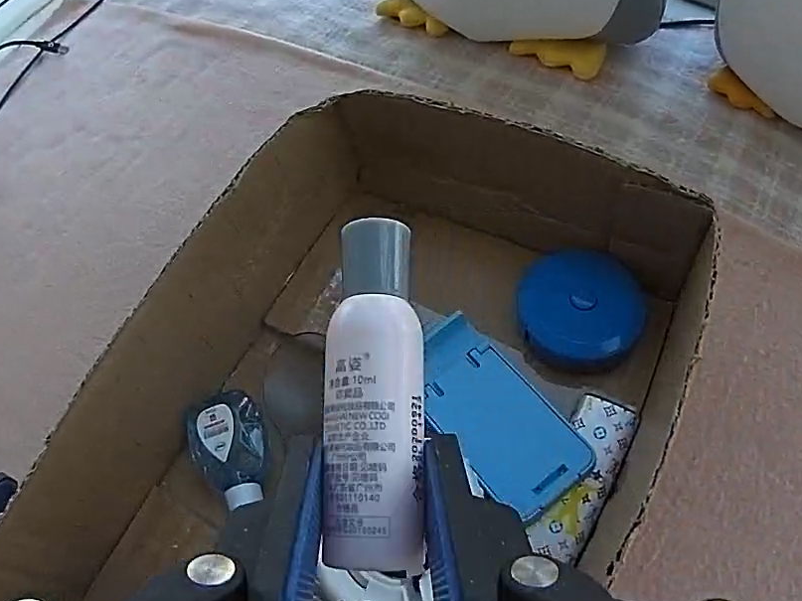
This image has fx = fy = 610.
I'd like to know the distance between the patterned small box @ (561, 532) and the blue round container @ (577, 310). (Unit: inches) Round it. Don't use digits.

three inches

